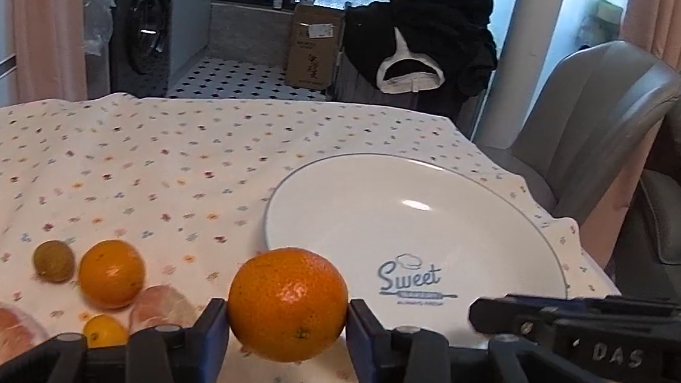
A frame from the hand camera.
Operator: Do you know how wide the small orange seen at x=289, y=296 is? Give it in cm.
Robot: 3.9
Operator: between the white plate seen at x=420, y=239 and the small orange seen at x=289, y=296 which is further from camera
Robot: white plate
